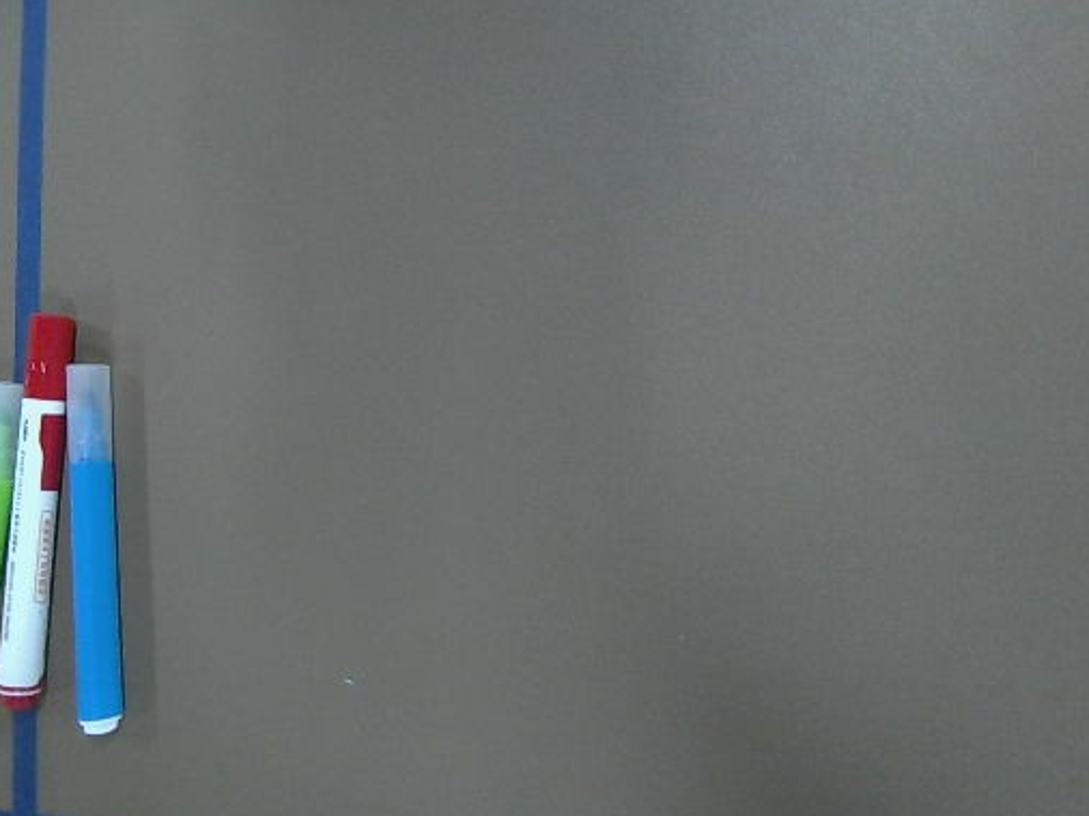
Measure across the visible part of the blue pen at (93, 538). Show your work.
True span ≈ 13.2 cm
Opposite edges: (86, 364), (101, 732)
Span in the image = √((101 − 86)² + (732 − 364)²) = 368 px
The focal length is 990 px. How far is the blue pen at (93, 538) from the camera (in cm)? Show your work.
Distance = focal length × true span / span in the image = 990 × 13.2 / 368 = 35.5 cm
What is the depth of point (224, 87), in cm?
35.7
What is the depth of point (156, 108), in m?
0.362
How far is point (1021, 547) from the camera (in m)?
0.308
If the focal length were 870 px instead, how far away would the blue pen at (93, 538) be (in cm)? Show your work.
Distance = focal length × true span / span in the image = 870 × 13.2 / 368 = 31.2 cm
